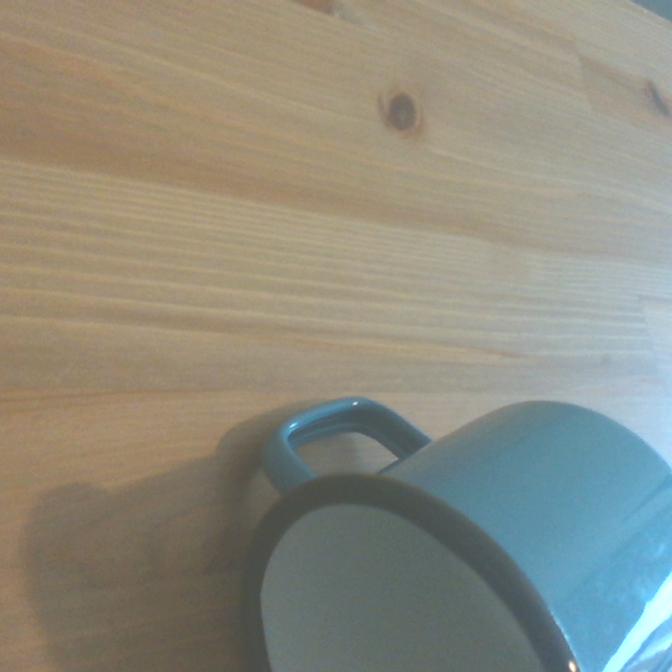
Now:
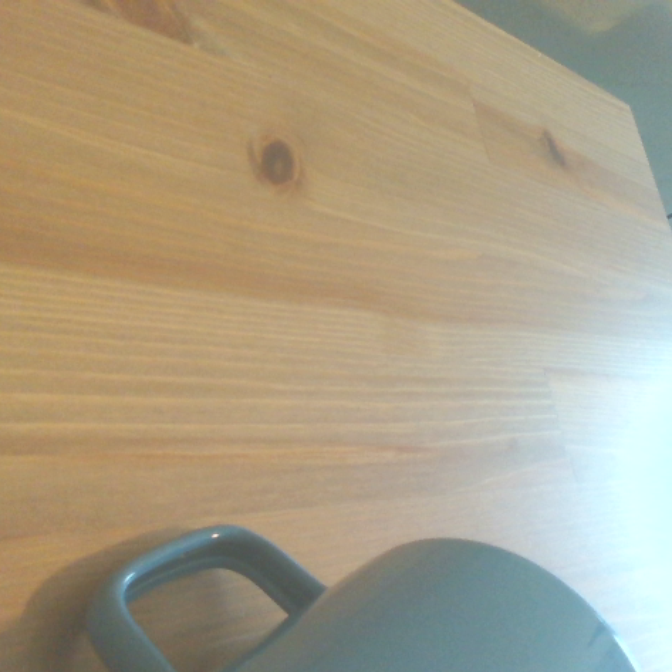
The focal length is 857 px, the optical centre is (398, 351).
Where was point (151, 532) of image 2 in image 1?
[306, 397]
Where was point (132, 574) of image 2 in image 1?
[293, 425]
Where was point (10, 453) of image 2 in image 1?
[206, 330]
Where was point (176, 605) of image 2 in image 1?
[325, 453]
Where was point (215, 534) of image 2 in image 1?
[354, 403]
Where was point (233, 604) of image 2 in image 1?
[368, 458]
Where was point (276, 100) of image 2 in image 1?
[400, 58]
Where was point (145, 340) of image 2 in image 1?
[299, 253]
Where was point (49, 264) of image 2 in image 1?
[228, 192]
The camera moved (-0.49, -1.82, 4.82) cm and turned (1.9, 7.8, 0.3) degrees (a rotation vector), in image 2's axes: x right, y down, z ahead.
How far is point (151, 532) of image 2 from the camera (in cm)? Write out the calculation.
In image 1: (306, 397)
Lens distortion: small
Without the rotation = (306, 397) rotated by (-1.9, -7.8, -0.3) degrees = (185, 428)
Parallax in y = 428 - 532 = -104 px
Pixels from centre = 428 - 351 = 77 px
Depth = (focal length * move down - pixels from centre * move ahead) / parallax = (857 * (-1.82) - 77 * 4.82) / (-104) = (-1559.74 - 371.14) / (-104) = -1930.88 / (-104) = 18.6 cm
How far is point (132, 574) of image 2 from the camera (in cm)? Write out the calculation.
In image 1: (293, 425)
Lens distortion: small
Without the rotation = (293, 425) rotated by (-1.9, -7.8, -0.3) degrees = (172, 457)
Parallax in y = 457 - 574 = -117 px
Pixels from centre = 457 - 351 = 106 px
Depth = (focal length * move down - pixels from centre * move ahead) / parallax = (857 * (-1.82) - 106 * 4.82) / (-117) = (-1559.74 - 510.92) / (-117) = -2070.66 / (-117) = 17.7 cm
